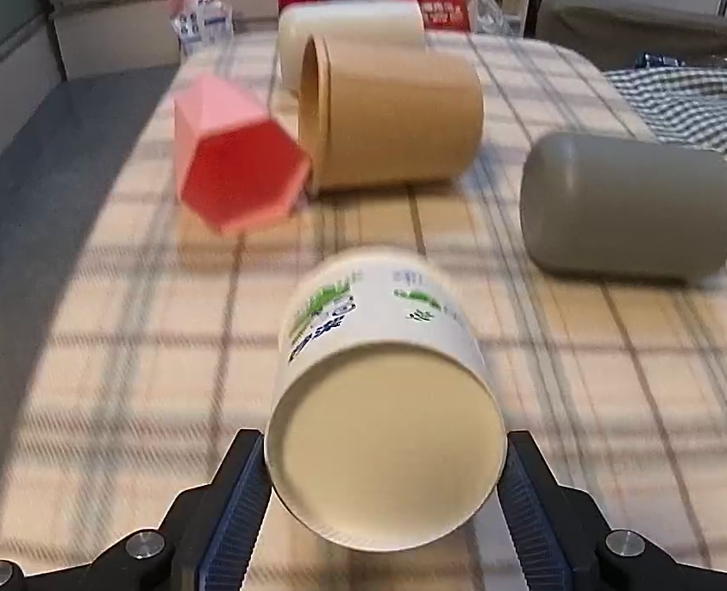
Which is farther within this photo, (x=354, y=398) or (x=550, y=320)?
(x=550, y=320)

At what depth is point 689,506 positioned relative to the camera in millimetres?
173

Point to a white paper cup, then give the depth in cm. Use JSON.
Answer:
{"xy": [383, 408], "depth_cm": 9.8}

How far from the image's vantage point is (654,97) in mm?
808

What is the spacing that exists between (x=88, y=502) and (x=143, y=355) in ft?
0.236

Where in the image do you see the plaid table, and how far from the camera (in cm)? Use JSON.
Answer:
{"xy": [575, 374], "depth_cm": 21.9}

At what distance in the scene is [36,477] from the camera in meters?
0.178

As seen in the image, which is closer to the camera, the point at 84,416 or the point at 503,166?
the point at 84,416

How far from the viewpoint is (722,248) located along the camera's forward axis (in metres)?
0.221

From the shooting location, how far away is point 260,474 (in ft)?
0.354

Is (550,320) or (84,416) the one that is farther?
(550,320)

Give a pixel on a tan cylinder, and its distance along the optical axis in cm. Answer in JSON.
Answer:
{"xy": [394, 119], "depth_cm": 25.4}

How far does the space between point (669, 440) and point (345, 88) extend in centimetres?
21.9

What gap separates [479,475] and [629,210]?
0.169 metres

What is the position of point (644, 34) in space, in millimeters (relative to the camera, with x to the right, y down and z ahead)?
(571, -540, 884)

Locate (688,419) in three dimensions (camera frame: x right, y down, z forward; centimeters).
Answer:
(14.5, 5.5, 20.0)

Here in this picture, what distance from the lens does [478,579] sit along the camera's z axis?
0.160 metres

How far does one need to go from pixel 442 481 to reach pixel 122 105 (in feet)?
5.602

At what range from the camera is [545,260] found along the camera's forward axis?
0.247 metres

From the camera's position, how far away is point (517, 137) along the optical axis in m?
0.352

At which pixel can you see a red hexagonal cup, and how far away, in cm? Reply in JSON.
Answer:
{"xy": [235, 162], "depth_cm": 25.0}
